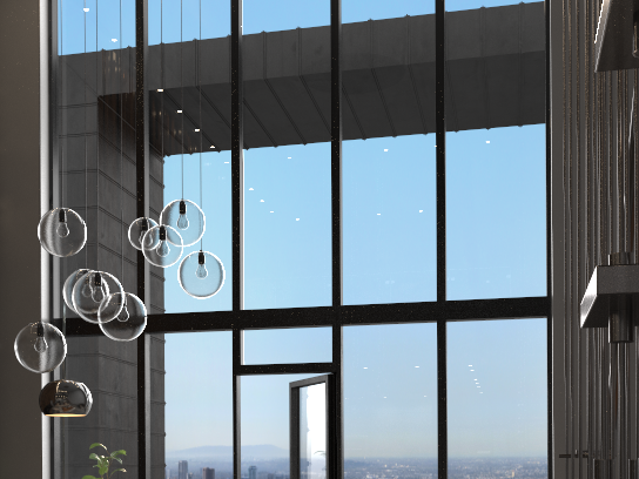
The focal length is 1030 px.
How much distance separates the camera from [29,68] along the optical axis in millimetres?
9406

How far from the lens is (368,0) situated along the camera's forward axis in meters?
9.23

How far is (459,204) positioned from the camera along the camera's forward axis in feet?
28.6

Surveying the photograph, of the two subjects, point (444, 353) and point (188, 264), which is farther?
point (444, 353)

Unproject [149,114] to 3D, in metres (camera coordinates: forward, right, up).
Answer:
(9.40, -1.49, 1.07)

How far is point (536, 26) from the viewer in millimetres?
8917

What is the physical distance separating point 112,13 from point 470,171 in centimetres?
350

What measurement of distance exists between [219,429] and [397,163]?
2659 mm

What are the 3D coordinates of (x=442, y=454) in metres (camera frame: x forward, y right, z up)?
(8.19, 1.00, -1.71)

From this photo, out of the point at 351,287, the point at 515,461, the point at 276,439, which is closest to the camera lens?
the point at 515,461

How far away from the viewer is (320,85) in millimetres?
9156

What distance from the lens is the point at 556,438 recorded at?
7.89 meters

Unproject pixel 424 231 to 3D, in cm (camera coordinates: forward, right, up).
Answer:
(872, 86, 5)

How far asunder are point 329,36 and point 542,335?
3078 millimetres

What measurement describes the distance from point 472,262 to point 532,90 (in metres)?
1.43

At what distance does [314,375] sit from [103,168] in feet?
57.8

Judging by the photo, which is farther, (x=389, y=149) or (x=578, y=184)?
(x=389, y=149)

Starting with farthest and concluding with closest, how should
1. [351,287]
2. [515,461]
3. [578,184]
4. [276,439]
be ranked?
[276,439] → [351,287] → [515,461] → [578,184]

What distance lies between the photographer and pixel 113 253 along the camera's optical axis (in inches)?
362

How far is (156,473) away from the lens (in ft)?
28.5

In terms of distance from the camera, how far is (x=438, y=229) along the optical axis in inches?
338

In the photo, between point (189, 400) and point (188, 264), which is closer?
point (188, 264)

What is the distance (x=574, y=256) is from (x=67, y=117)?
459 cm
